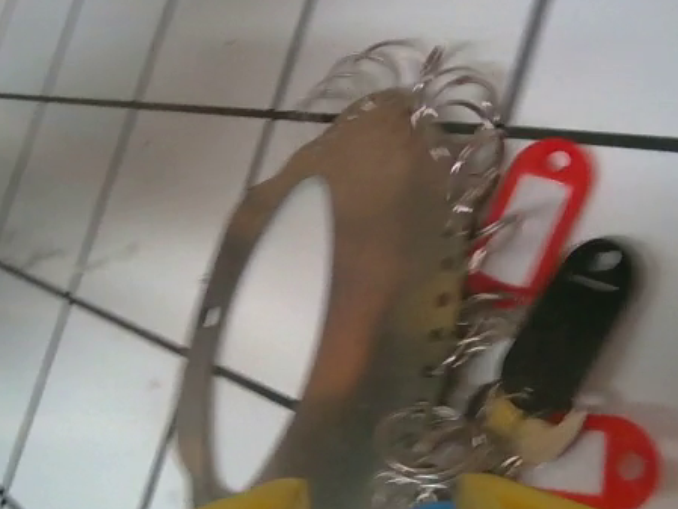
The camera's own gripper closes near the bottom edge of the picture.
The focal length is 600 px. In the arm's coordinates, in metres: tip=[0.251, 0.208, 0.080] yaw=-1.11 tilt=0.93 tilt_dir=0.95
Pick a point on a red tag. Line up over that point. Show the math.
Red tag: pixel (530, 213)
Where the gripper would land: (536, 496)
Offset right in the image ≈ 0.008 m
Offset up in the image ≈ 0.074 m
Image right, in the arm's axes = (cos(yaw), sin(yaw)) = (cos(-1.11), sin(-1.11)) = (0.445, -0.896)
Image up, in the arm's axes = (-sin(yaw), cos(yaw)) = (0.896, 0.445)
Move = offset right · image right + offset up · image up = 0.008 · (0.445, -0.896) + 0.074 · (0.896, 0.445) = (0.070, 0.026) m
Target = tip + move = (0.251, 0.208) + (0.070, 0.026) = (0.321, 0.234) m
Distance to move = √(0.070² + 0.026²) = 0.075 m
Lined up before the move (within 0.02 m)? 0.075 ≥ 0.02, so no
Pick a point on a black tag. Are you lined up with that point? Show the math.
Black tag: pixel (568, 326)
Where the gripper would land: (536, 496)
Offset right in the image ≈ 0.015 m
Offset up in the image ≈ 0.039 m
Image right, in the arm's axes = (cos(yaw), sin(yaw)) = (cos(-1.11), sin(-1.11)) = (0.445, -0.896)
Image up, in the arm's axes = (-sin(yaw), cos(yaw)) = (0.896, 0.445)
Move = offset right · image right + offset up · image up = 0.015 · (0.445, -0.896) + 0.039 · (0.896, 0.445) = (0.042, 0.004) m
Target = tip + move = (0.251, 0.208) + (0.042, 0.004) = (0.293, 0.212) m
Distance to move = √(0.042² + 0.004²) = 0.042 m
Lined up (within 0.02 m)? 0.042 ≥ 0.02, so no
